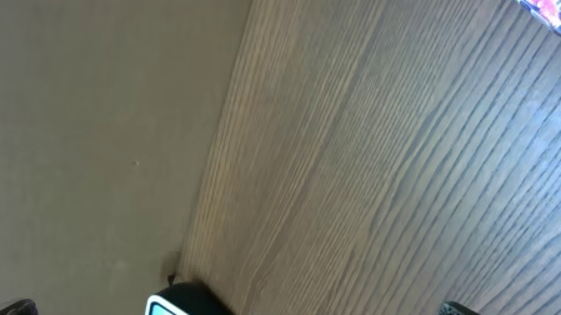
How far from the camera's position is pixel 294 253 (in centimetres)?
50.5

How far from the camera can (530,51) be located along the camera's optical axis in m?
0.324

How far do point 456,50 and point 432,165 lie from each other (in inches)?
3.90

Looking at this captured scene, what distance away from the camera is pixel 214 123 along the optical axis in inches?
22.38

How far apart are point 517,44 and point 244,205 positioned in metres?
0.355

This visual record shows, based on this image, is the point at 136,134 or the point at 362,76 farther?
the point at 136,134

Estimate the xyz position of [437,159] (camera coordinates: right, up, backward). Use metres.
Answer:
(0.138, -0.002, -0.377)

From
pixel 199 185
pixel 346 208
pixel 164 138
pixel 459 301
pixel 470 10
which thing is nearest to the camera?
pixel 470 10

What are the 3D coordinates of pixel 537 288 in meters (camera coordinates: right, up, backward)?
(0.201, -0.103, -0.337)

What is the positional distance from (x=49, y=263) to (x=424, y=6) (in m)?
0.518

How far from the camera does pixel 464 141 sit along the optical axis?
36.2 cm

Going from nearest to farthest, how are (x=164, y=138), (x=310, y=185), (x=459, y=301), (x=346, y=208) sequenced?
(x=459, y=301) → (x=346, y=208) → (x=310, y=185) → (x=164, y=138)

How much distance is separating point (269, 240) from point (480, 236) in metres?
0.254

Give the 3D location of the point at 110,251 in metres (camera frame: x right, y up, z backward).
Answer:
(-0.248, -0.138, -0.562)

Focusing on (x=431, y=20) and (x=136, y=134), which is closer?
(x=431, y=20)

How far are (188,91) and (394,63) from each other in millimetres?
250

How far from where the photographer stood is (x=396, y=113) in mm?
398

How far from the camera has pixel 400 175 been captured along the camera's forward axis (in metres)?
0.402

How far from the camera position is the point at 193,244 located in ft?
2.129

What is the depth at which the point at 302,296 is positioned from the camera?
0.504 metres

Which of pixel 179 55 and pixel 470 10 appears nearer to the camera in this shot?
pixel 470 10

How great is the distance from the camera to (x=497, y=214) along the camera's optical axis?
0.350 meters

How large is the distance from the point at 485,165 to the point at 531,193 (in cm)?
3.8
